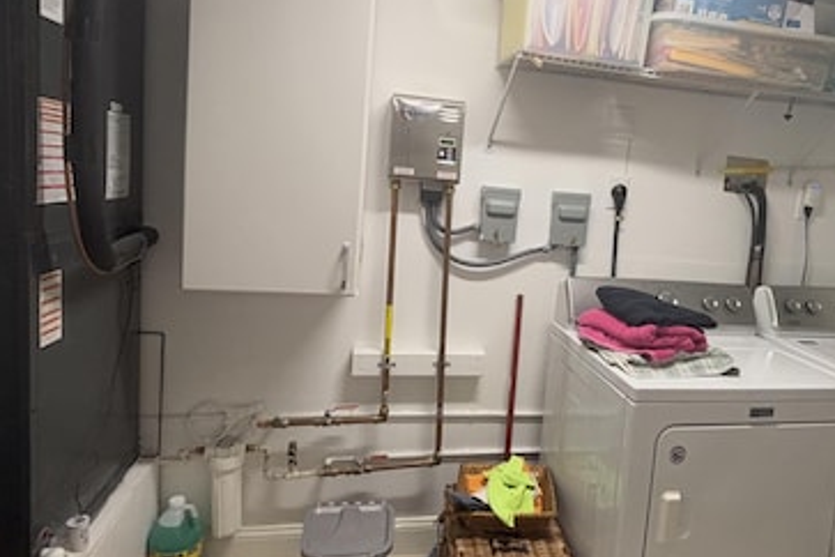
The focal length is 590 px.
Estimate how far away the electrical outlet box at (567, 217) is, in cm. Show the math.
Opposite edges: (569, 192), (570, 249)
True size ~ 22.3 cm
Size in the image = sqrt((570 - 569)**2 + (249 - 192)**2) = 57 px
Distance from the camera = focal length * true size / size in the image = 590 * 22.3 / 57 = 230.8 cm
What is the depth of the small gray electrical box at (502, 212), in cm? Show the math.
Opposite edges: (499, 186), (499, 246)
True size ~ 22.6 cm
Size in the image = 246 - 186 = 60 px
Distance from the camera = focal length * true size / size in the image = 590 * 22.6 / 60 = 222.2 cm
